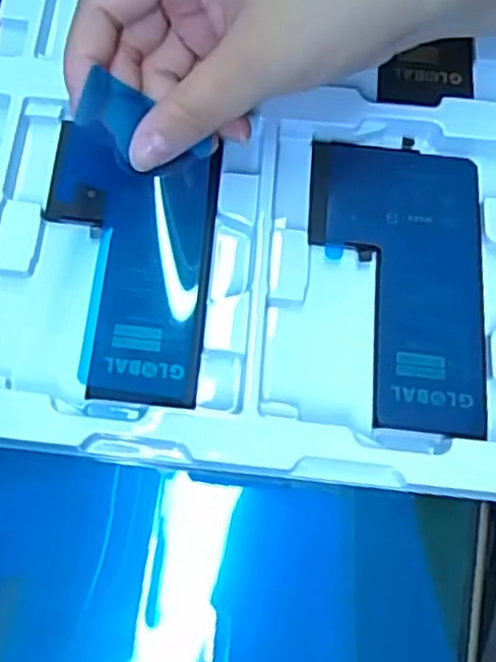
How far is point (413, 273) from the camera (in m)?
0.274
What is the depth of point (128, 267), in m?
0.265
